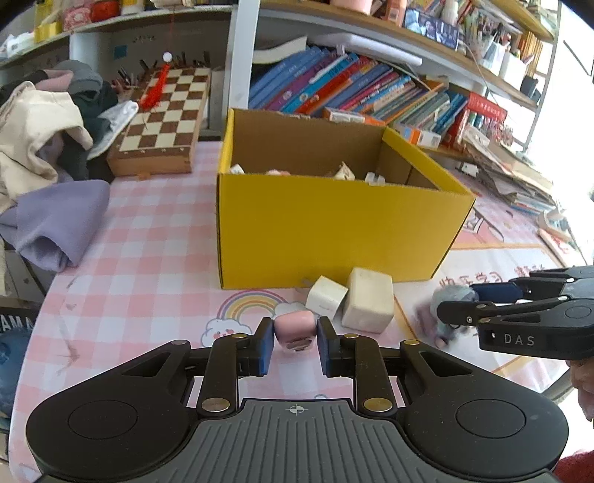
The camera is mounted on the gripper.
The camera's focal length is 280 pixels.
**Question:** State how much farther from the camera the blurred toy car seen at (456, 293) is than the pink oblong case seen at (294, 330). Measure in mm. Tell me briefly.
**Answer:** Roughly 63 millimeters.

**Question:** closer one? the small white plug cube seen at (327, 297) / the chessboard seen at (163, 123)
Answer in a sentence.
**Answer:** The small white plug cube is in front.

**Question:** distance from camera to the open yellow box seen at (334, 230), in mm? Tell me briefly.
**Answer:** Depth: 226 millimeters.

